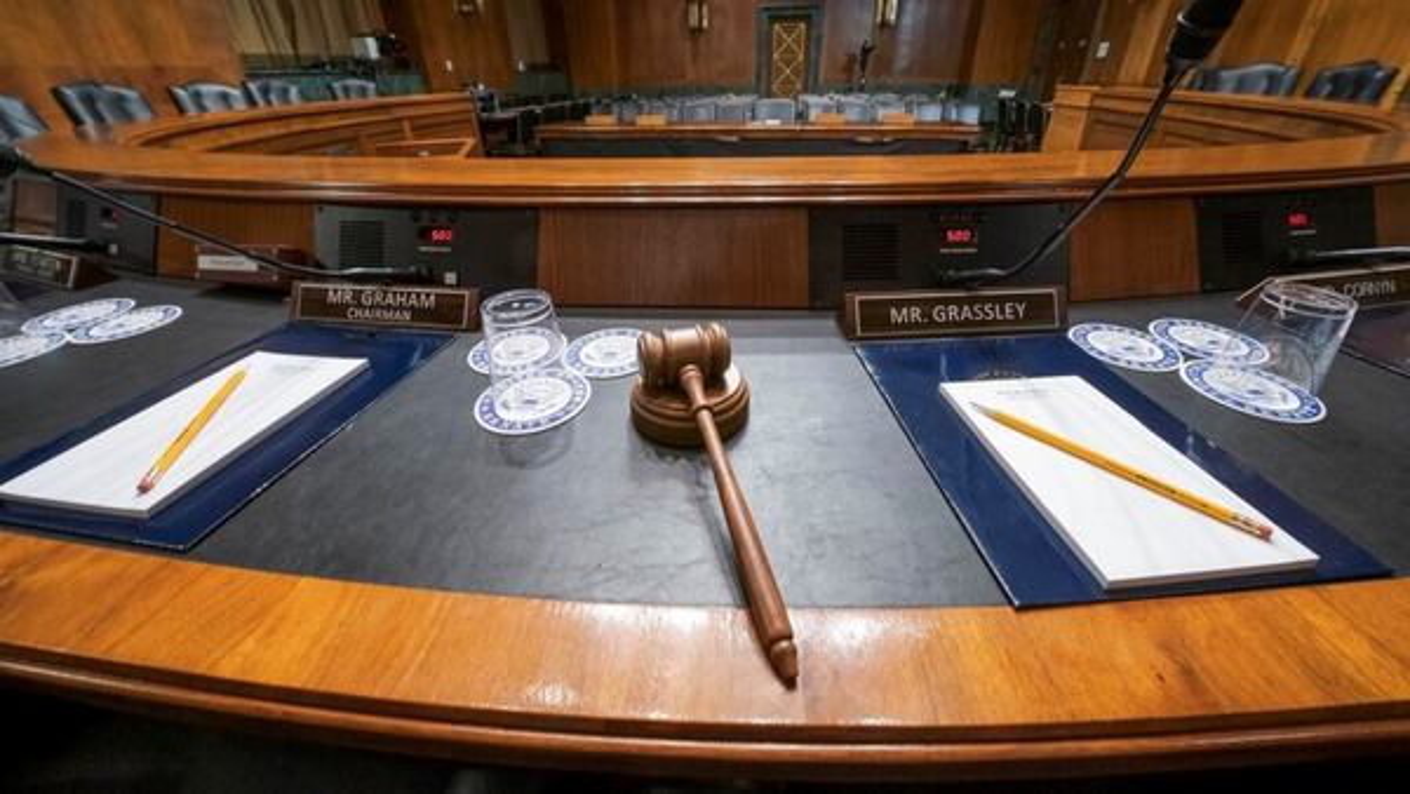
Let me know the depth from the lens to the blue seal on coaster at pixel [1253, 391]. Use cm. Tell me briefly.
Estimated at 46.8 centimeters.
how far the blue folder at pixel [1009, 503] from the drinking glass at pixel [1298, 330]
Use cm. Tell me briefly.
~33.1 centimeters
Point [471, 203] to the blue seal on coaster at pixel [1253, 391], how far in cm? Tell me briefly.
Around 65.8 centimeters, point to point.
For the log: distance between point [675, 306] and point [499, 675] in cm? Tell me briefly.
Just about 39.9 centimeters.
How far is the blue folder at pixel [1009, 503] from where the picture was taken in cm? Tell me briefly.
That's 37.0 centimeters.
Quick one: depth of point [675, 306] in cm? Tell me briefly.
Somewhere near 62.1 centimeters.
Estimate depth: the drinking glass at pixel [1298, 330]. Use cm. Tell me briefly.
Depth: 49.9 centimeters.
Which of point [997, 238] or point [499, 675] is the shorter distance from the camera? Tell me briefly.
Point [499, 675] is in front.
